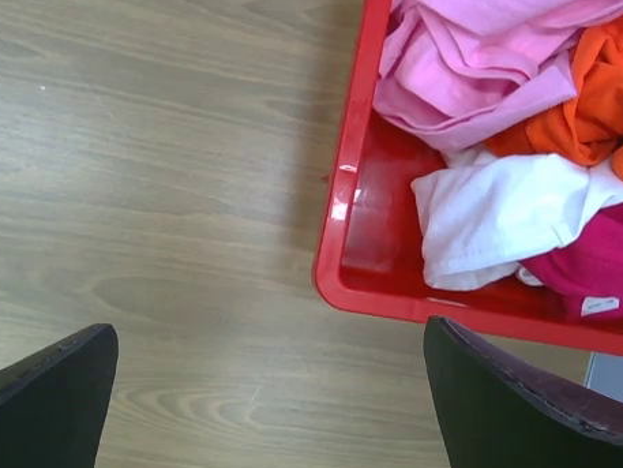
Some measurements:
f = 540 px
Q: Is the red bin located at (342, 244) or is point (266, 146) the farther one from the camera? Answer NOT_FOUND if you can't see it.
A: point (266, 146)
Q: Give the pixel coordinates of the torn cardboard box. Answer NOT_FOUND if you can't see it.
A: NOT_FOUND
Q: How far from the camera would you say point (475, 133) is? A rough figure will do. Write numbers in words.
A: thirty-one centimetres
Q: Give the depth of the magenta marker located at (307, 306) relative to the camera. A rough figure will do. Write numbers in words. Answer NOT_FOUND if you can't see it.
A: NOT_FOUND
